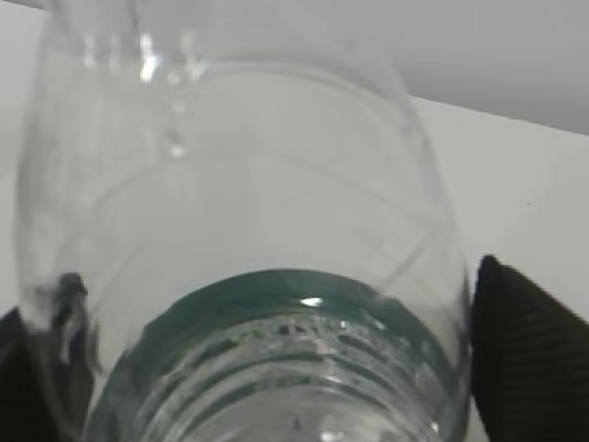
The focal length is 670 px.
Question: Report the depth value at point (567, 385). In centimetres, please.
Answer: 8.8 cm

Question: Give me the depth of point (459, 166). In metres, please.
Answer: 0.281 m

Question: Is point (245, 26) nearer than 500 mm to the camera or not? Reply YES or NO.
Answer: YES

